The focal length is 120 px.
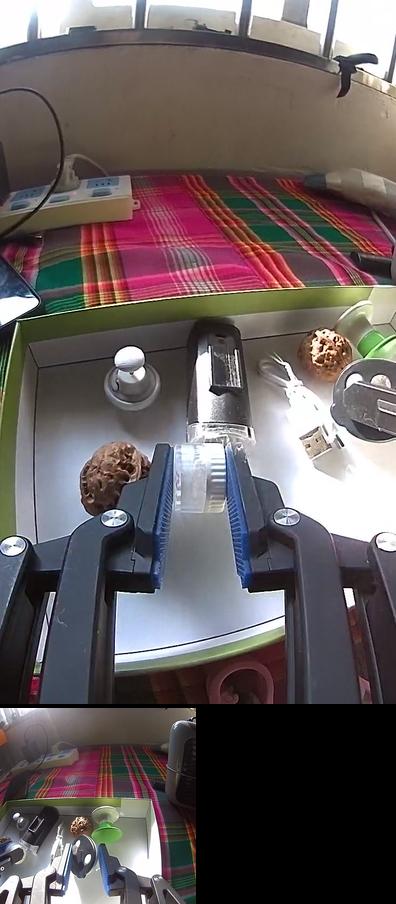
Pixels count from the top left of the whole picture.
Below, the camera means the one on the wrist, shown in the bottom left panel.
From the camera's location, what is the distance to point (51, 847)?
0.138 meters

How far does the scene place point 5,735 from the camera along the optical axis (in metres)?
0.354

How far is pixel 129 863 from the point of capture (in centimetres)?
11.6

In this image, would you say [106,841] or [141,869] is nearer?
[141,869]

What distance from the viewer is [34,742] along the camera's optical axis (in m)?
0.311

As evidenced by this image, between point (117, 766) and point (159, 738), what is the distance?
0.252 m

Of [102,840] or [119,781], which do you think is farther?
[119,781]

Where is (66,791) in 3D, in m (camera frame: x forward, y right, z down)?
(0.218, -0.059, -0.028)

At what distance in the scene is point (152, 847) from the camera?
10.8cm

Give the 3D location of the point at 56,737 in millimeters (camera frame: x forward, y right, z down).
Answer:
(393, -151, -274)

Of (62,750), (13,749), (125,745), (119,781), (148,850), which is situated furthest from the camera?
(13,749)

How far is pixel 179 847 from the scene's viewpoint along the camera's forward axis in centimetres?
11.9

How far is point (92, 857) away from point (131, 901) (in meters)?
0.052

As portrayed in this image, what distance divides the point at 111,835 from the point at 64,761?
0.836 feet

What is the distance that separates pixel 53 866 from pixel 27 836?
0.079 meters

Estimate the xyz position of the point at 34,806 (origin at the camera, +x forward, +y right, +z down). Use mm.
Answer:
(169, -99, -2)

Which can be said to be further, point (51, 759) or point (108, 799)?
point (51, 759)

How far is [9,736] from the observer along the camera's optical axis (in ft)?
1.202

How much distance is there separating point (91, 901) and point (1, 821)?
0.633 feet

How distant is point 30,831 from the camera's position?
0.133 m

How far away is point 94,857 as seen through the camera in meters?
0.093

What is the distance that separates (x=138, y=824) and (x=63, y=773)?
0.692 ft

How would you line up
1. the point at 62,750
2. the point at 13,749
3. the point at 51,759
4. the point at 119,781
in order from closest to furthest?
the point at 119,781 < the point at 51,759 < the point at 62,750 < the point at 13,749
